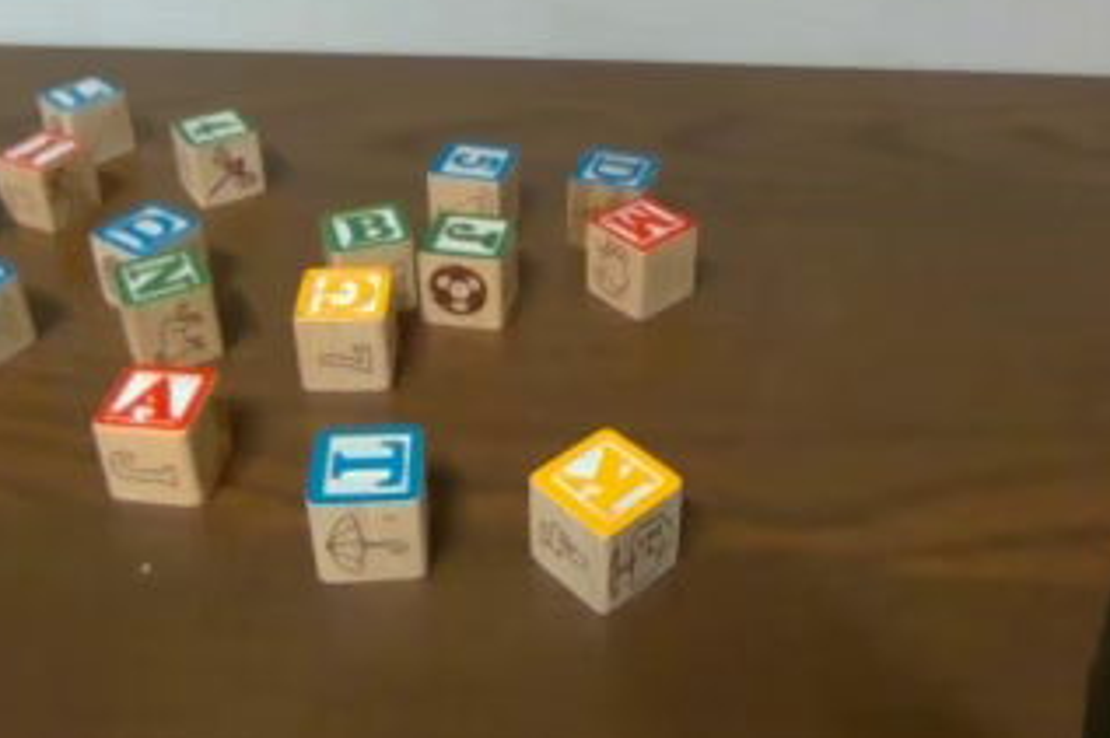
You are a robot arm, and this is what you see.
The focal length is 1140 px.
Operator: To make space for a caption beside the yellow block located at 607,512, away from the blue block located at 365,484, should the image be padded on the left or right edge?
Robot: right
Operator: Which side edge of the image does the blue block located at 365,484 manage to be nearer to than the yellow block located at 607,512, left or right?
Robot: left
